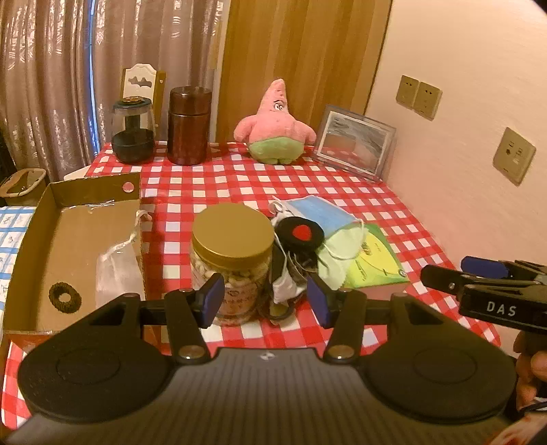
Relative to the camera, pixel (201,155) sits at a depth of 25.5 inches.
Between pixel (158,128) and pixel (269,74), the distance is 25.8 inches.
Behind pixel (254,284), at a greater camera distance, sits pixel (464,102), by 4.9 inches.
